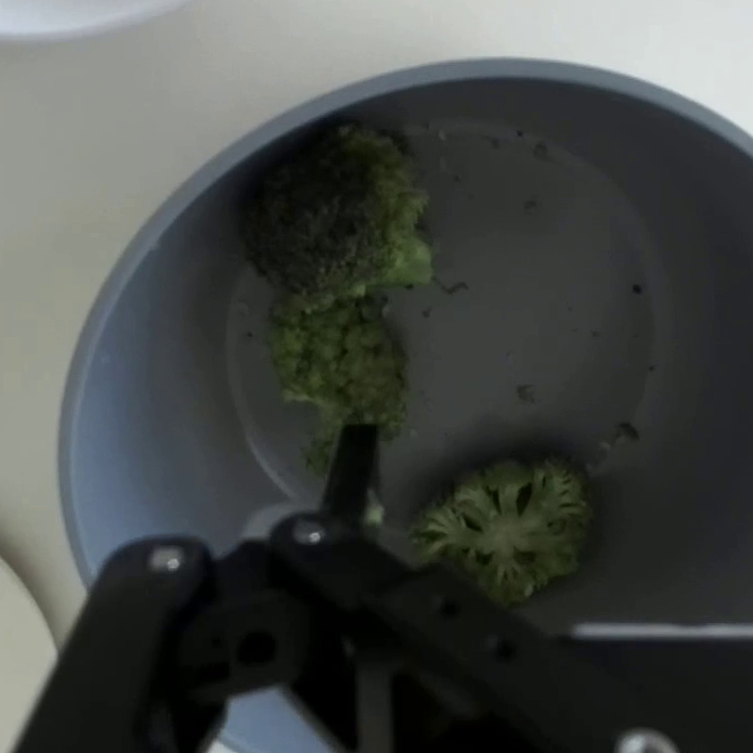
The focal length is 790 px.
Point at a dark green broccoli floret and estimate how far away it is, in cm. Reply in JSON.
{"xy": [333, 245], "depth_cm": 21.9}
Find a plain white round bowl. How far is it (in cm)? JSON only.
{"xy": [0, 7], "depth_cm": 21.5}
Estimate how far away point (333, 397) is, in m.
0.252
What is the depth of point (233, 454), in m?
0.284
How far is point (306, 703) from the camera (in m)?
0.113
